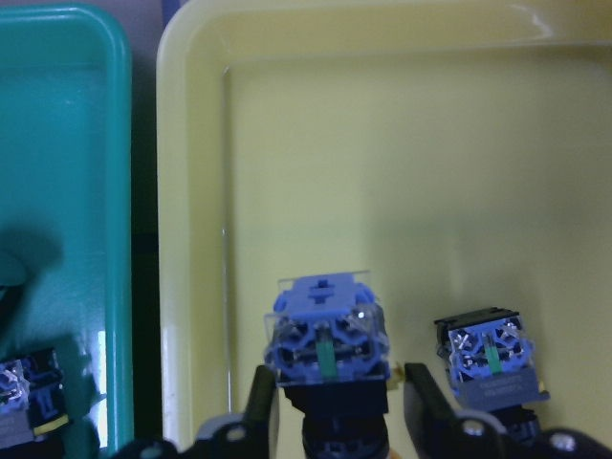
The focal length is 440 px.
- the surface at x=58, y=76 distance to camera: 9.2 inches
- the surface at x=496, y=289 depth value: 8.7 inches
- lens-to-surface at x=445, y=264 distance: 8.7 inches
